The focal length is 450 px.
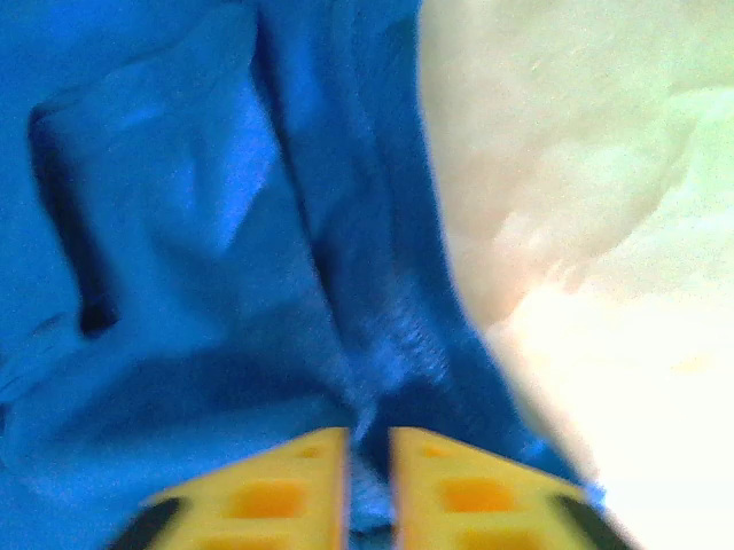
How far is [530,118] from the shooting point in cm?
11.6

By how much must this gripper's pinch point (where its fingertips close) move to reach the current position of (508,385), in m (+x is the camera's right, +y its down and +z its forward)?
(0.038, -0.006, 0.030)

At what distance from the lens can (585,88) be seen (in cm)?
11.1

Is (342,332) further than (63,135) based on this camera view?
No

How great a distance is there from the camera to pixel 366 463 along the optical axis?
0.135 meters

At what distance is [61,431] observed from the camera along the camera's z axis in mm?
173

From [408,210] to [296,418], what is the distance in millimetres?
73

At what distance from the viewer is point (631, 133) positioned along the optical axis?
11.0 cm

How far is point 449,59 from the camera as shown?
12.0 centimetres

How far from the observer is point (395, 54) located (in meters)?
0.115

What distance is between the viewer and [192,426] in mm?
153

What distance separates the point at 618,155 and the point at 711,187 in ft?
0.072

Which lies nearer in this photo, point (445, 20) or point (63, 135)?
point (445, 20)

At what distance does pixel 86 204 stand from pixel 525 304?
152 mm

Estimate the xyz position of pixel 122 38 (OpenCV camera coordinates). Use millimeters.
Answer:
(-80, -79, 146)

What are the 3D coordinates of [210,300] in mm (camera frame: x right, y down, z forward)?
(-52, 7, 149)

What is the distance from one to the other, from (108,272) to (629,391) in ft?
0.559

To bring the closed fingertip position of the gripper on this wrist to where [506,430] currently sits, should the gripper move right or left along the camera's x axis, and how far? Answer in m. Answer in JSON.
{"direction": "right", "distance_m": 0.037}

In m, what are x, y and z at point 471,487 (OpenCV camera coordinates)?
(0.017, 0.033, 0.071)

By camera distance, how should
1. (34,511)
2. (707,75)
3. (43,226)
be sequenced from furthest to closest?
(34,511)
(43,226)
(707,75)

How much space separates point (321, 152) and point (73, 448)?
144 millimetres

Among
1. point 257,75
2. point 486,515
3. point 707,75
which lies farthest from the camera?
point 257,75

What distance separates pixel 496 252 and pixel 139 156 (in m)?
0.122

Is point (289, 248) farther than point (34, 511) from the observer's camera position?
No

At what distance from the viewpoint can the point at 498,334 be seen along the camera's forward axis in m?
0.127

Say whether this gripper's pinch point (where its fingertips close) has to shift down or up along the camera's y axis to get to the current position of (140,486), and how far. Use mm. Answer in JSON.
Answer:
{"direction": "down", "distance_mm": 39}

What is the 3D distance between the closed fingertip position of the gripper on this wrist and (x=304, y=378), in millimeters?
52
